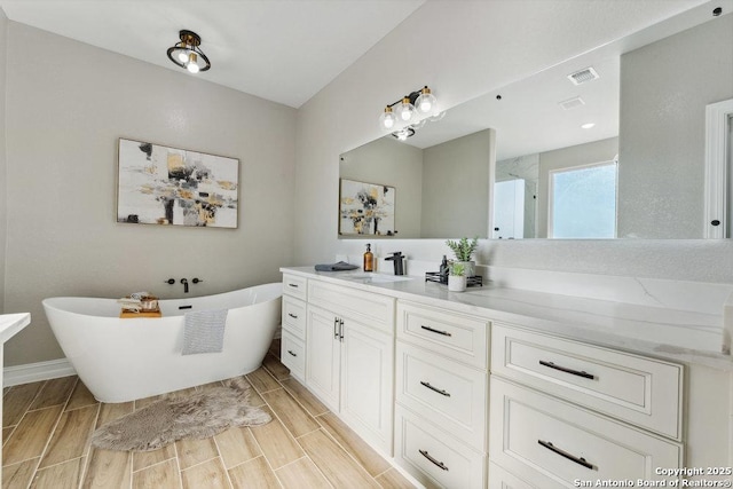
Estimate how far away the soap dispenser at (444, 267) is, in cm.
168.6
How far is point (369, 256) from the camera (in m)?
2.37
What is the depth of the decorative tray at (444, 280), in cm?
166.0
